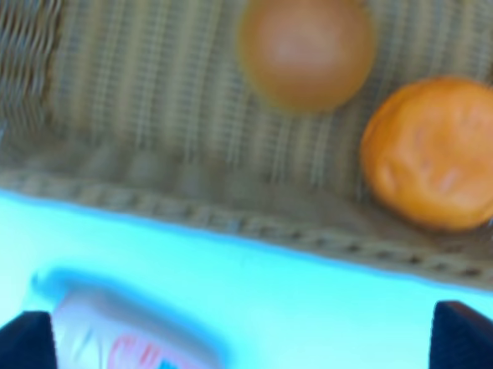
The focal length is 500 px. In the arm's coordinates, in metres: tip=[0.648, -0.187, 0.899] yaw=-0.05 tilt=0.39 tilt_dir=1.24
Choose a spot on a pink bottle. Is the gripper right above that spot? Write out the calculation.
Pink bottle: pixel (120, 353)
Where the gripper would land: (198, 250)
Offset right in the image ≈ -0.043 m
Offset up in the image ≈ -0.048 m
Image right, in the arm's axes = (cos(yaw), sin(yaw)) = (cos(-0.05), sin(-0.05)) = (0.999, -0.050)
Image up, in the arm's axes = (-sin(yaw), cos(yaw)) = (0.050, 0.999)
Move = offset right * image right + offset up * image up = -0.043 * (0.999, -0.050) + (-0.048) * (0.050, 0.999) = (-0.045, -0.046) m
Target = tip + move = (0.648, -0.187) + (-0.045, -0.046) = (0.603, -0.233) m
Distance to move = sqrt((-0.045)^2 + (-0.046)^2) = 0.064 m
Lined up (within 0.02 m)? 0.064 >= 0.02, so no
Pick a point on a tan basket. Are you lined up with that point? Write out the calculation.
Tan basket: pixel (116, 105)
Where the gripper would land: (198, 250)
Offset right in the image ≈ -0.045 m
Offset up in the image ≈ 0.084 m
Image right, in the arm's axes = (cos(yaw), sin(yaw)) = (cos(-0.05), sin(-0.05)) = (0.999, -0.050)
Image up, in the arm's axes = (-sin(yaw), cos(yaw)) = (0.050, 0.999)
Move = offset right * image right + offset up * image up = -0.045 * (0.999, -0.050) + 0.084 * (0.050, 0.999) = (-0.041, 0.086) m
Target = tip + move = (0.648, -0.187) + (-0.041, 0.086) = (0.607, -0.101) m
Distance to move = sqrt((-0.041)^2 + 0.086^2) = 0.095 m
Lined up (within 0.02 m)? 0.095 >= 0.02, so no
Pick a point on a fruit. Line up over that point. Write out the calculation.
Fruit: pixel (427, 146)
Where the gripper would land: (198, 250)
Offset right in the image ≈ 0.104 m
Offset up in the image ≈ 0.055 m
Image right, in the arm's axes = (cos(yaw), sin(yaw)) = (cos(-0.05), sin(-0.05)) = (0.999, -0.050)
Image up, in the arm's axes = (-sin(yaw), cos(yaw)) = (0.050, 0.999)
Move = offset right * image right + offset up * image up = 0.104 * (0.999, -0.050) + 0.055 * (0.050, 0.999) = (0.107, 0.050) m
Target = tip + move = (0.648, -0.187) + (0.107, 0.050) = (0.755, -0.137) m
Distance to move = sqrt(0.107^2 + 0.050^2) = 0.118 m
Lined up before the move (within 0.02 m)? 0.118 >= 0.02, so no
